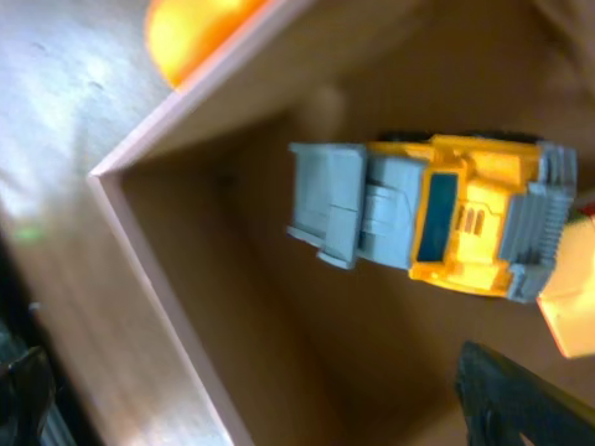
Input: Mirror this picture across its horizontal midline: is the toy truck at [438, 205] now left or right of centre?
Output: right
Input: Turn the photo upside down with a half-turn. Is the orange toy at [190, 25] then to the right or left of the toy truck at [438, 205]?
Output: right
